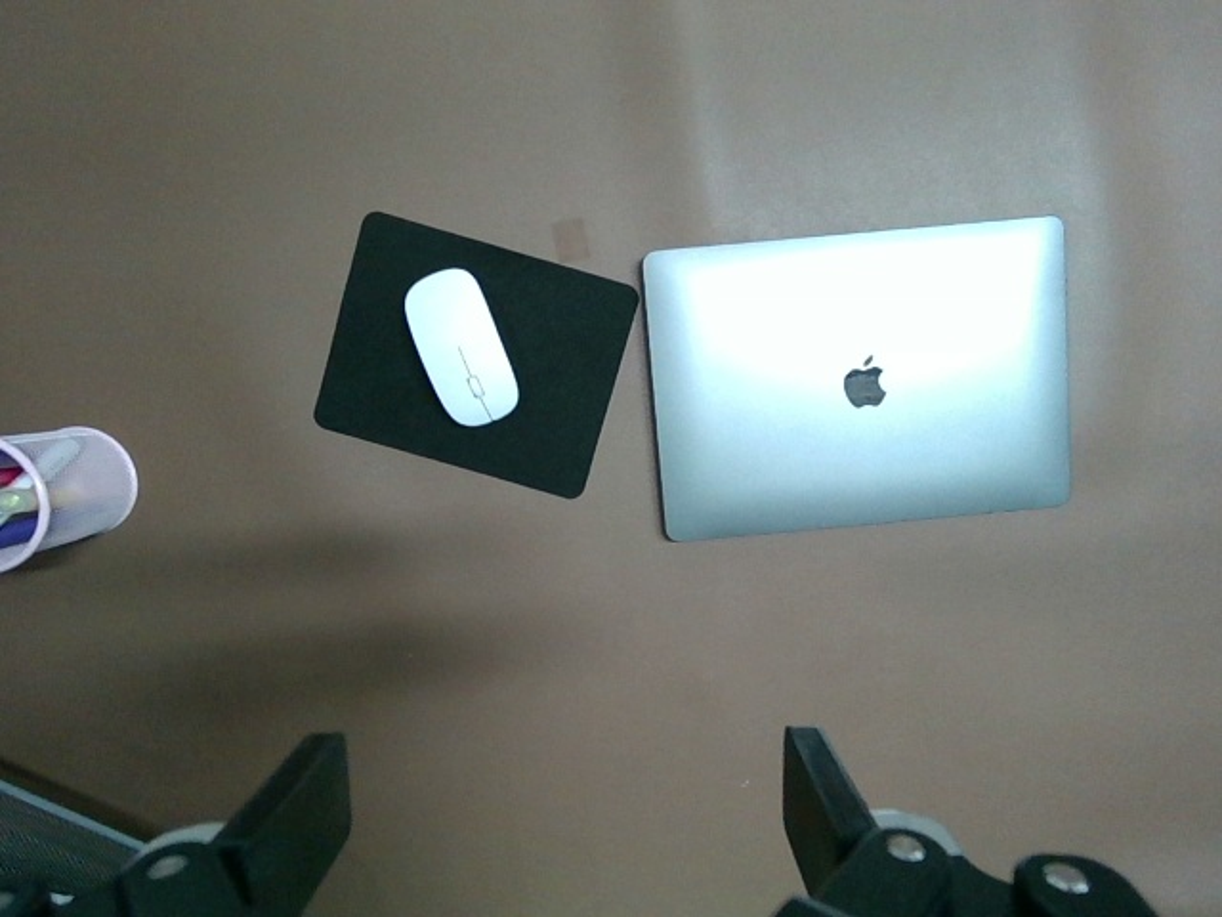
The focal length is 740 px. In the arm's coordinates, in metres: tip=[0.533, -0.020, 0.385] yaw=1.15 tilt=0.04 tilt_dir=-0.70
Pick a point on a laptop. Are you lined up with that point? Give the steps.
Laptop: pixel (867, 377)
Going straight down, the gripper lands at: (609, 483)
Offset right in the picture ≈ 0.189 m
Offset up in the picture ≈ 0.075 m
Picture right, in the arm's axes = (cos(yaw), sin(yaw)) = (cos(1.15), sin(1.15)) = (0.408, 0.913)
Picture up, in the arm's axes = (-sin(yaw), cos(yaw)) = (-0.913, 0.408)
Move = offset right × picture right + offset up × picture up = 0.189 × (0.408, 0.913) + 0.075 × (-0.913, 0.408) = (0.009, 0.203) m
New position = tip + move = (0.533, -0.020) + (0.009, 0.203) = (0.542, 0.183) m
Length of the move = √(0.009² + 0.203²) = 0.203 m
Lined up (within 0.02 m)? 0.203 ≥ 0.02, so no
